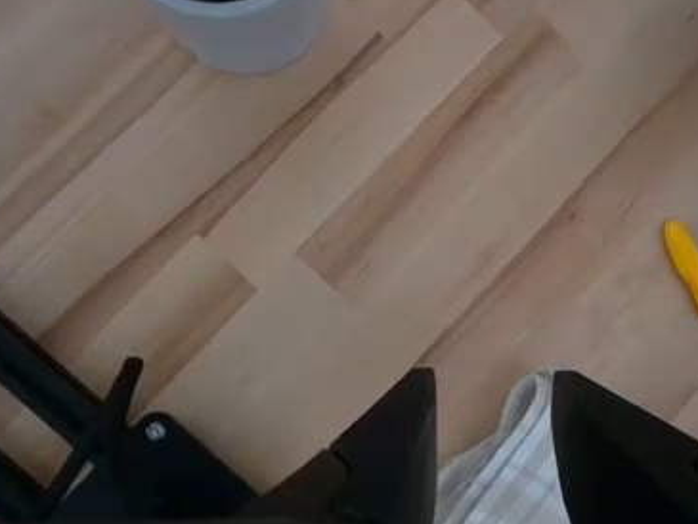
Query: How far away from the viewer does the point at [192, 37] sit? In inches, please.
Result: The depth is 13.0in.
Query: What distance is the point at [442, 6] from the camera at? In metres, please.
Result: Approximately 0.369m.
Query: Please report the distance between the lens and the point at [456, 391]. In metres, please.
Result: Somewhere near 0.357m.
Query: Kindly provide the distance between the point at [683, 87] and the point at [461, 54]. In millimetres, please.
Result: 140mm
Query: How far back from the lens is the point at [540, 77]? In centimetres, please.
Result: Approximately 36.5cm.
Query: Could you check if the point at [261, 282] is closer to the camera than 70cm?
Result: yes
